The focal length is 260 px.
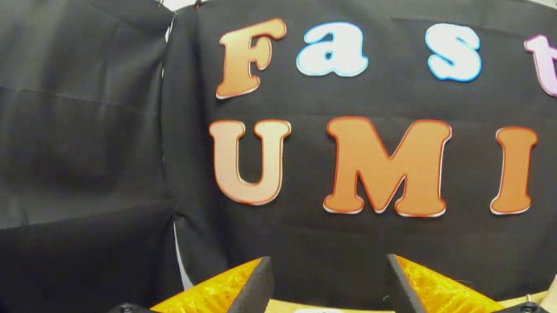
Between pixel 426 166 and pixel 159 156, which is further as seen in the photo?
pixel 159 156

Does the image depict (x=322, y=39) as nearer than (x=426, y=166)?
No

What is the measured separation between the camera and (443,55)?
59.3cm

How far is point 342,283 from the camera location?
0.718m

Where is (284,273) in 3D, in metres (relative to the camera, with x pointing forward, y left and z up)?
(0.809, -0.004, -0.460)

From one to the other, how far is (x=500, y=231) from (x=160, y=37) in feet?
5.095

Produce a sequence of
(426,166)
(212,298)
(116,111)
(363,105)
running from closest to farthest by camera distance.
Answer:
(212,298), (426,166), (363,105), (116,111)

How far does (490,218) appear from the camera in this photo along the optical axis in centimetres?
51.4

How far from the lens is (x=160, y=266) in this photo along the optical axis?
92.1 cm

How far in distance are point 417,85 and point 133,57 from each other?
3.423ft

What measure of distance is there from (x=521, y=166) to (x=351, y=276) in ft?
2.100

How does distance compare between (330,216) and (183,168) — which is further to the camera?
(183,168)

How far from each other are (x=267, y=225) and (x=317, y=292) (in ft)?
1.033

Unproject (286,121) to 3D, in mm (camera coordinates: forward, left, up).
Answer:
(794, -23, 125)

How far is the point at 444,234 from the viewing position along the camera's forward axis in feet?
1.904

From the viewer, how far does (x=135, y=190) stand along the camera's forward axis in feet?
2.800

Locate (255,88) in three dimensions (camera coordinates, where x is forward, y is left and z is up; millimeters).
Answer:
(853, 83, 260)

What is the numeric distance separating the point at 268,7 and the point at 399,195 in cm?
91.9

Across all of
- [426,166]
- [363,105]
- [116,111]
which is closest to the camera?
[426,166]

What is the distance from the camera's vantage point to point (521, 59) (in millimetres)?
481

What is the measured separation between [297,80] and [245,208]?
20.19 inches

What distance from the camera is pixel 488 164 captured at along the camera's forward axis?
1.743 feet

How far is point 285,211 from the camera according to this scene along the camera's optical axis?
798mm
